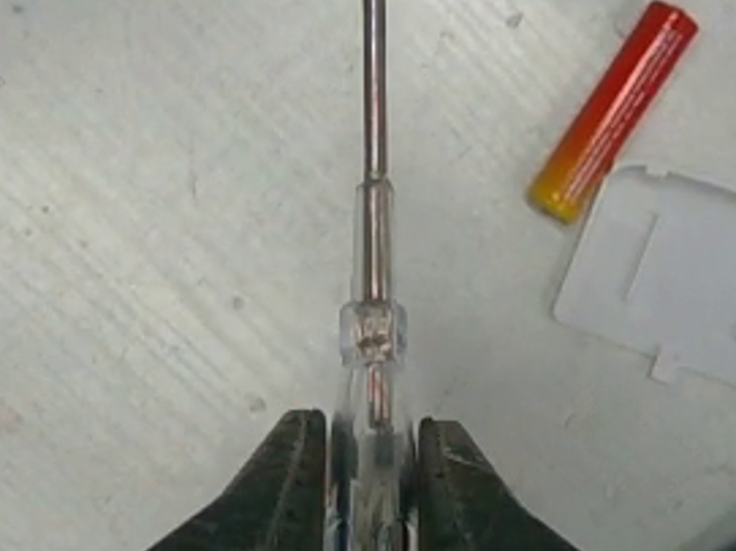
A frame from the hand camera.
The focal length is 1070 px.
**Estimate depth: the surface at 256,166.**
~207 mm.

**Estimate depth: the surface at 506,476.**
~211 mm.

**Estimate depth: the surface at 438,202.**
~206 mm.

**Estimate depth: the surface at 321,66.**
~205 mm.

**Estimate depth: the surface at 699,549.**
~210 mm.

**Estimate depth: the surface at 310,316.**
~210 mm.

